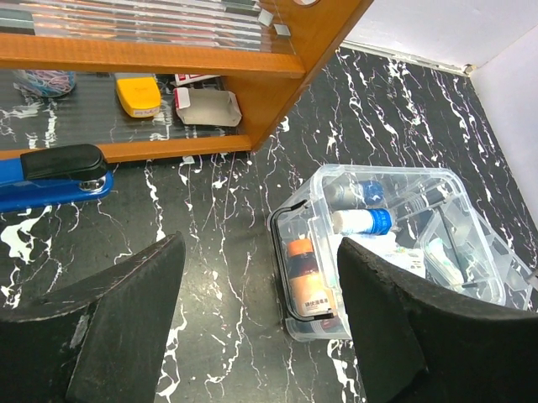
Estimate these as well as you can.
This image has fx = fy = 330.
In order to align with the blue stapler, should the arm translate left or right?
Left, as far as I can tell.
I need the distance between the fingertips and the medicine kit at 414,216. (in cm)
About 36.5 cm.
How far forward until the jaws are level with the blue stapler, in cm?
The blue stapler is 12.1 cm ahead.
